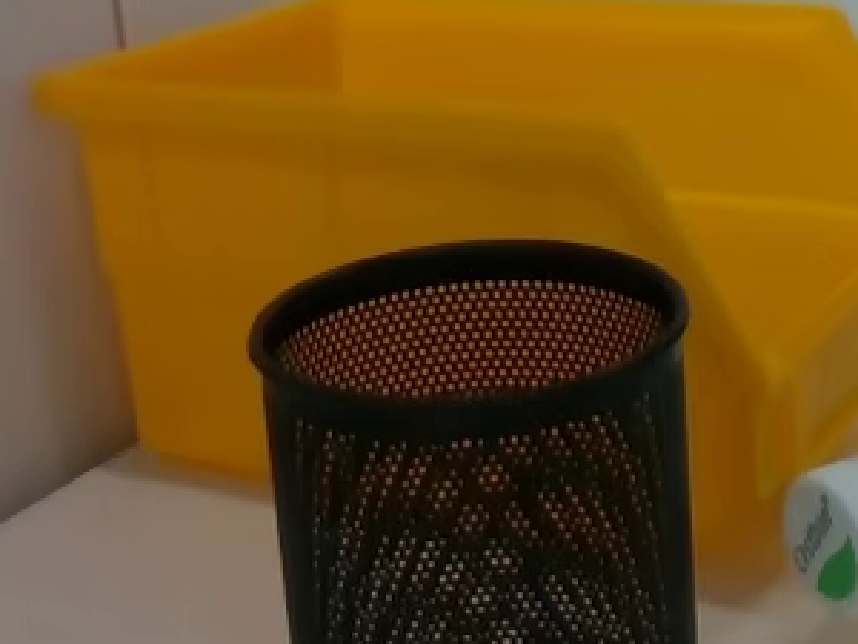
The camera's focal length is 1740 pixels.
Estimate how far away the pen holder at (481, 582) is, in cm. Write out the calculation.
Real span ≈ 7.7 cm
Edge pixels: (282, 563), (694, 549)
Span in pixels = √((694 − 282)² + (563 − 549)²) = 412 px
Distance from the camera = focal length × real span / span in pixels = 1740 × 7.7 / 412 = 32.5 cm
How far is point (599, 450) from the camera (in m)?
0.305
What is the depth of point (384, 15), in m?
0.571
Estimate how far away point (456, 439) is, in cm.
29.5
